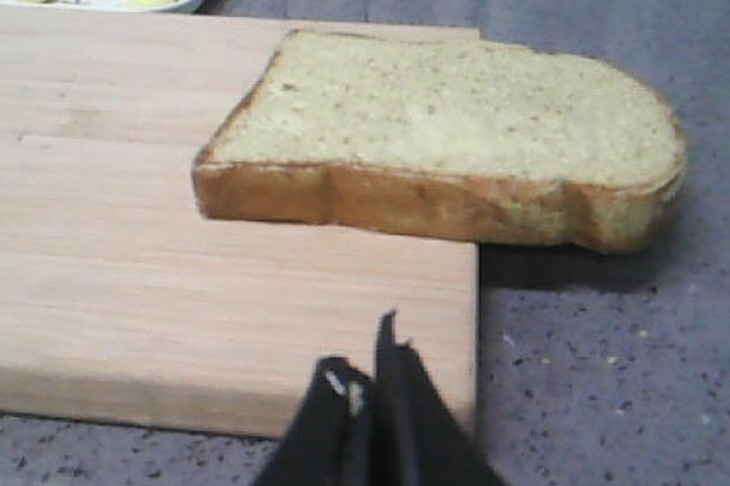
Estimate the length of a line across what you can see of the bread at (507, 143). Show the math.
Physical span ~ 14.0 cm
Edges: (227, 118), (683, 160)
Span in pixels = sqrt((683 - 227)**2 + (160 - 118)**2) = 458 px
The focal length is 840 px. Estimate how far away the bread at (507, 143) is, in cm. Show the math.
Depth = focal length * physical span / span in pixels = 840 * 14.0 / 458 = 25.7 cm
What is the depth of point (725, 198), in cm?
29.6
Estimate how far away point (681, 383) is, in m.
0.216
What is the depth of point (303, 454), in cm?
8.6
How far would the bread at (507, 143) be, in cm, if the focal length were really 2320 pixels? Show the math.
Depth = focal length * physical span / span in pixels = 2320 * 14.0 / 458 = 70.9 cm
